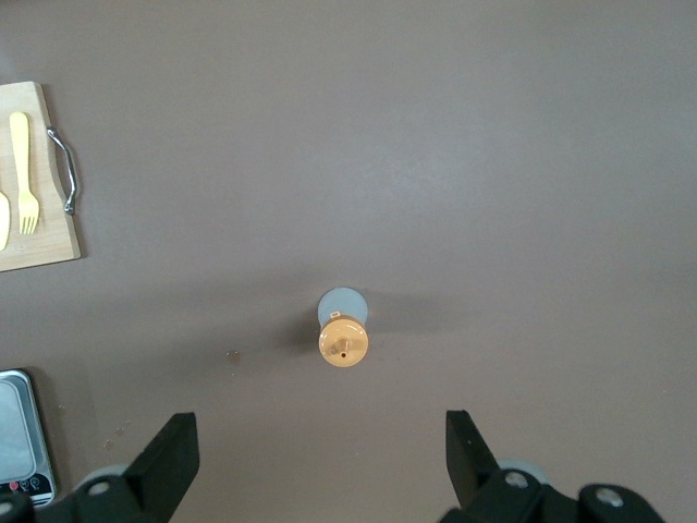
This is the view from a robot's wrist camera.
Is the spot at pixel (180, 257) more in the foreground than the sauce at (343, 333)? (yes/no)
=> No
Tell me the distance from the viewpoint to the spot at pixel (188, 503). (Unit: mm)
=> 634
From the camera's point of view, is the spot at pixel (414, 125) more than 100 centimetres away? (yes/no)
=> No
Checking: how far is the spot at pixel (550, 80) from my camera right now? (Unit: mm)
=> 575
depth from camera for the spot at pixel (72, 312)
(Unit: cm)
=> 60.0
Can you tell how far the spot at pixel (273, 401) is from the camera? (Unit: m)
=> 0.619
